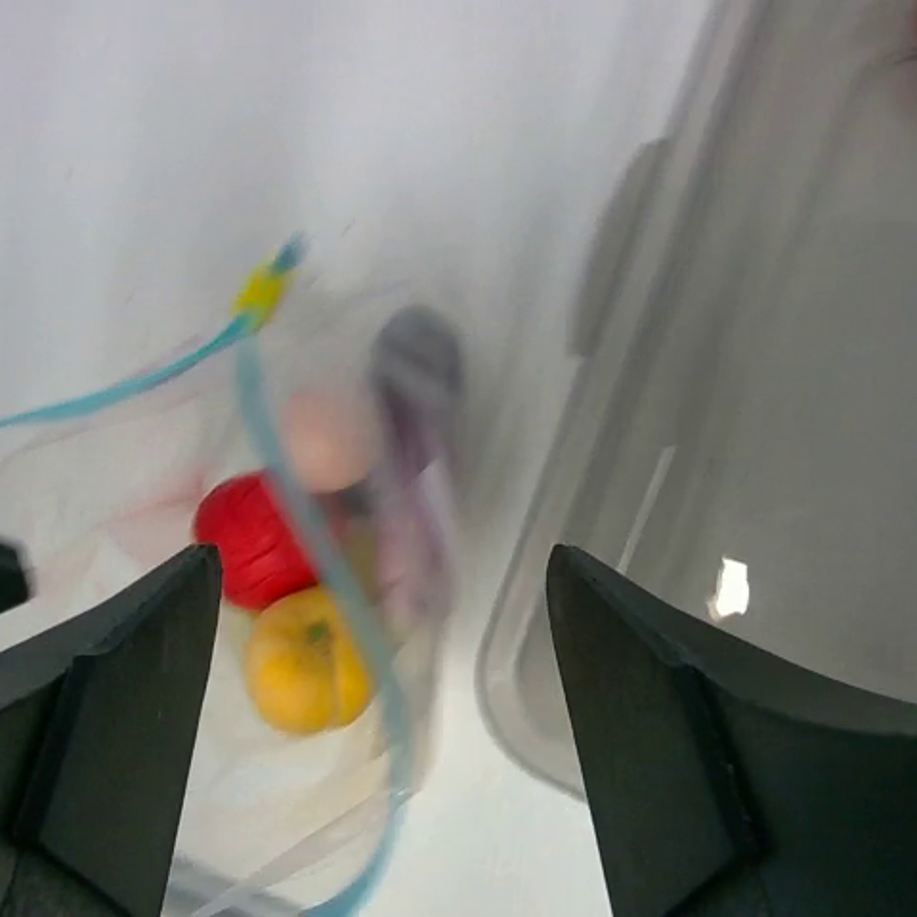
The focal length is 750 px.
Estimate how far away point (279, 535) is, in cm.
32.2
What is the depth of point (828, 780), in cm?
5.5
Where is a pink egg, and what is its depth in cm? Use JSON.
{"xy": [325, 428], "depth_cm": 32.8}
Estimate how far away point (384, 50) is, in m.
0.432
